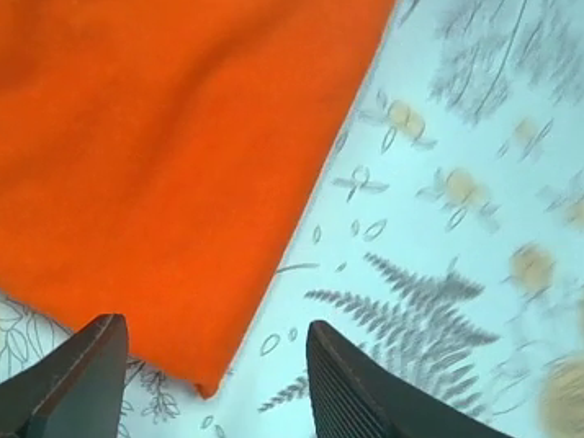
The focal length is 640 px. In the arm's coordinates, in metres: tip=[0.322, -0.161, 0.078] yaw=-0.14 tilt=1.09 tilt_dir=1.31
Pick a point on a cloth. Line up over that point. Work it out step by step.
Cloth: at (170, 18)
Going straight down, the gripper lands at: (170, 346)
Gap right in the image ≈ -0.004 m
Gap up in the image ≈ 0.112 m
Image right, in the arm's axes = (cos(yaw), sin(yaw)) = (cos(-0.14), sin(-0.14)) = (0.990, -0.140)
Image up, in the arm's axes = (-sin(yaw), cos(yaw)) = (0.140, 0.990)
Move = gap right · image right + gap up · image up = -0.004 · (0.990, -0.140) + 0.112 · (0.140, 0.990) = (0.012, 0.111) m
Target = tip + move = (0.322, -0.161) + (0.012, 0.111) = (0.334, -0.050) m
Length of the move = √(0.012² + 0.111²) = 0.112 m
Lined up to begin with (within 0.02 m)? 0.112 ≥ 0.02, so no
